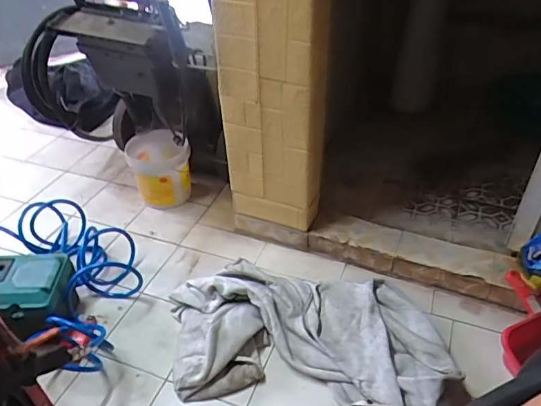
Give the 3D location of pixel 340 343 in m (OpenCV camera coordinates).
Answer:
(0.168, 0.336, 1.113)

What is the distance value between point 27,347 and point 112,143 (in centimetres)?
121.9

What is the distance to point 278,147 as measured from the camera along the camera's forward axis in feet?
4.087

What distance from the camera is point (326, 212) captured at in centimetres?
140.6

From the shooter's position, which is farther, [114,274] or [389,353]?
[114,274]

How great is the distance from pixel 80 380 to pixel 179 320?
265mm

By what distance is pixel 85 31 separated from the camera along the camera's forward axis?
126.9 centimetres

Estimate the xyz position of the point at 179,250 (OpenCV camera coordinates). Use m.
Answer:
(-0.284, 0.149, 1.448)

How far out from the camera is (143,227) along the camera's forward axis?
1554 millimetres

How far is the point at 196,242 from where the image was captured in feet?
4.827

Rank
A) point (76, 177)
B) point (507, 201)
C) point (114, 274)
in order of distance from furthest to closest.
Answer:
point (76, 177), point (507, 201), point (114, 274)

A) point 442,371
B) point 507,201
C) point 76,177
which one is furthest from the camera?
point 76,177

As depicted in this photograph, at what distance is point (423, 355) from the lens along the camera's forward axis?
1.078 m

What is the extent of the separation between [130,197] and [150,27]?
2.247 feet

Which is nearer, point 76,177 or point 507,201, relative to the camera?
point 507,201

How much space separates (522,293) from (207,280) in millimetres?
787

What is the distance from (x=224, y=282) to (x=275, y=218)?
29.4 centimetres

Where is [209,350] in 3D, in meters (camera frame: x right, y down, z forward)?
(-0.142, 0.343, 1.086)

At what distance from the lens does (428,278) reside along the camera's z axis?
1.301 m

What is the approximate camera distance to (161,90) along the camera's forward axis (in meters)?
1.386

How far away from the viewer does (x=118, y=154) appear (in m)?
1.876

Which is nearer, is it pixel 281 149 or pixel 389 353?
pixel 389 353

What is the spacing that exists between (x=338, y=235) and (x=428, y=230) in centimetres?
29.1
